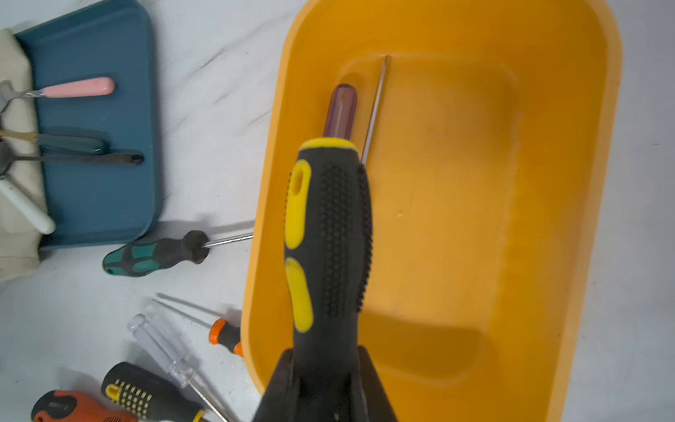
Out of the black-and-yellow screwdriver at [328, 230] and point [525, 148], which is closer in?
The black-and-yellow screwdriver at [328, 230], by the look of it.

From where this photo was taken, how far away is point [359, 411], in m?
The depth is 0.068 metres.

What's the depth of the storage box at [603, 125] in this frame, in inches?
Roughly 5.2 inches.

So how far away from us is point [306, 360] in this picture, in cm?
It's 7.6 centimetres away.

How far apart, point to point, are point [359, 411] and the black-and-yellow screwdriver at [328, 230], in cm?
Around 4.0 centimetres, point to point.

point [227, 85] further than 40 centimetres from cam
nope

